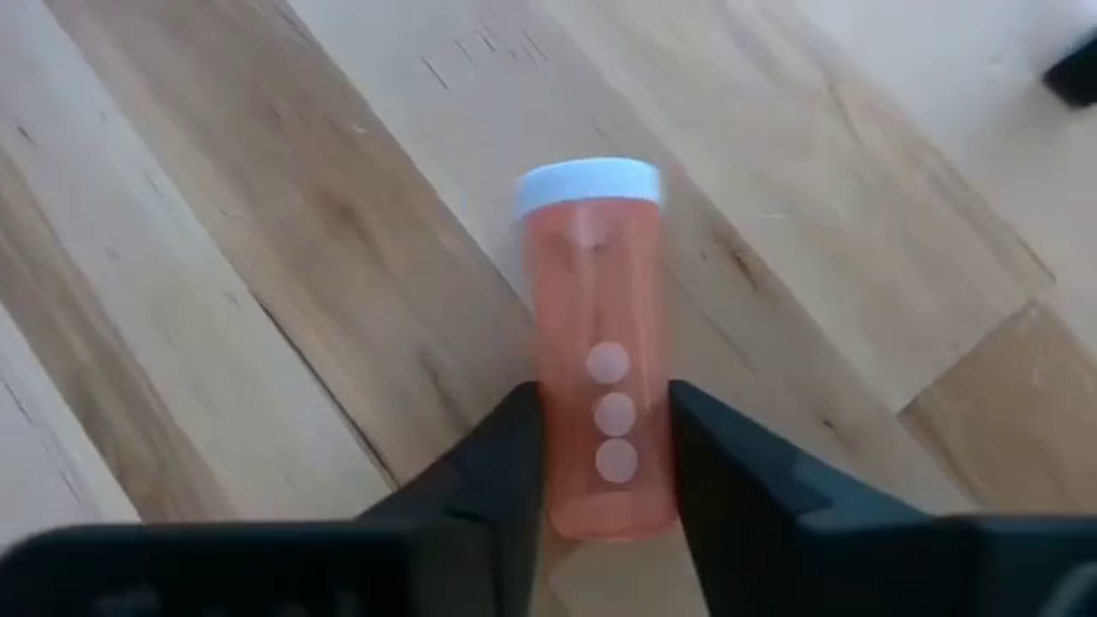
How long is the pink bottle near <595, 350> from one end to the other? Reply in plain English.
The estimated length of the pink bottle near <595, 350> is 6.2 cm.

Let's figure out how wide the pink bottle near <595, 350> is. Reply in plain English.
A grasp on the pink bottle near <595, 350> requires a jaw opening of about 2.3 cm.

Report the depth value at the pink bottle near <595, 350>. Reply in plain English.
The camera depth at the pink bottle near <595, 350> is 9.2 cm.

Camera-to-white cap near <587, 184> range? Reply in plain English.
The range from the camera to the white cap near <587, 184> is 9.2 cm.

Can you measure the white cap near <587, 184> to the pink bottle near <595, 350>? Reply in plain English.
The segment joining the white cap near <587, 184> and the pink bottle near <595, 350> has a length of 2.8 cm.

